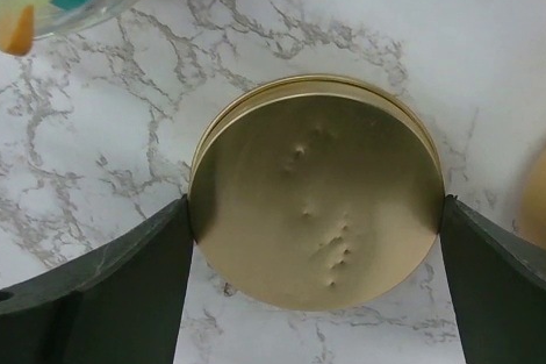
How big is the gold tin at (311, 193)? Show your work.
Physical size ≈ 7.8 cm
Opposite edges: (189, 193), (443, 193)
Size in the image = 443 - 189 = 254 px
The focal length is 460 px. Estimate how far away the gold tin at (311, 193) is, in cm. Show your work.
Depth = focal length × physical size / size in the image = 460 × 7.8 / 254 = 14.1 cm
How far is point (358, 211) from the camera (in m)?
0.14
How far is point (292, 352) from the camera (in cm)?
19.1
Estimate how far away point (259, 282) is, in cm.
15.2
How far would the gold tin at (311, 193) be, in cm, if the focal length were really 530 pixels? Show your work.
Depth = focal length × physical size / size in the image = 530 × 7.8 / 254 = 16.3 cm
